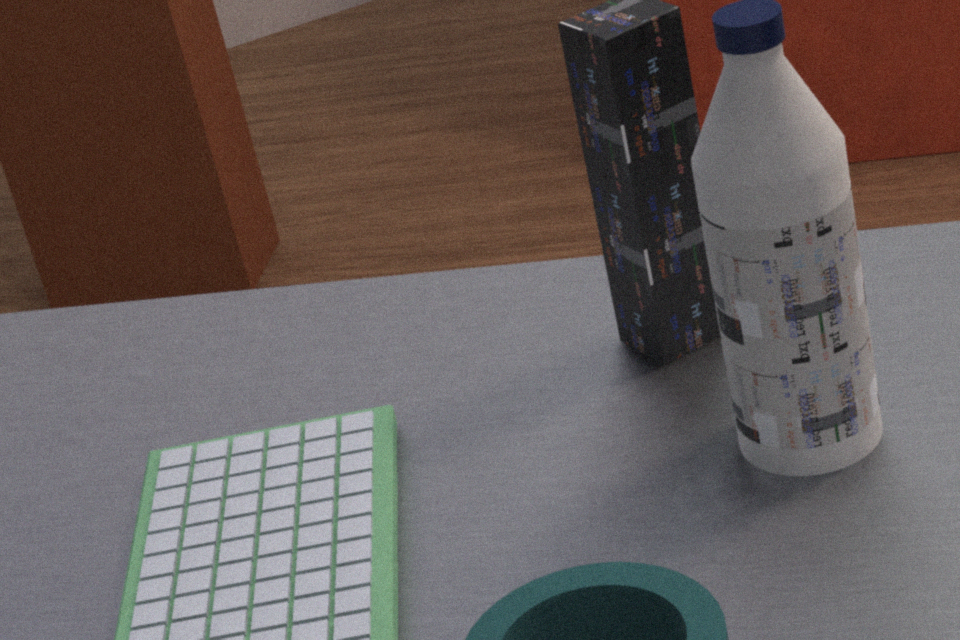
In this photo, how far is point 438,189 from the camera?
3.072 m

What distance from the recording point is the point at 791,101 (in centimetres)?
92.0

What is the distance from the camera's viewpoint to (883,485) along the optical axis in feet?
3.196

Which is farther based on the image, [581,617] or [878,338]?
[878,338]

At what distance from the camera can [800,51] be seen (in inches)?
110.45

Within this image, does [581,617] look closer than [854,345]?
Yes

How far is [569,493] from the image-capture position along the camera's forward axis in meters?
1.020

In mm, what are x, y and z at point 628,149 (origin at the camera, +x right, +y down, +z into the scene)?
(73, -83, 1044)

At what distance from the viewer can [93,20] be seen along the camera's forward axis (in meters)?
2.724

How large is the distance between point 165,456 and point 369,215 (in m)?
1.963

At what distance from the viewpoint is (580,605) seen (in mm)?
876

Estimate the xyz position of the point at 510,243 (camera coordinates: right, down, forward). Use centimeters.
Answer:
(4.1, -10.3, 287.9)

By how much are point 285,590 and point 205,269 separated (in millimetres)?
1953

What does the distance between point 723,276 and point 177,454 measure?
1.013ft

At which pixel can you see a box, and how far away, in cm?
(643, 170), 105.4 cm

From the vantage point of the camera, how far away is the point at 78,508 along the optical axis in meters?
1.099

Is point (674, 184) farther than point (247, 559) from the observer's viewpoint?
Yes

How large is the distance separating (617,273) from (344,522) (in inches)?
8.08
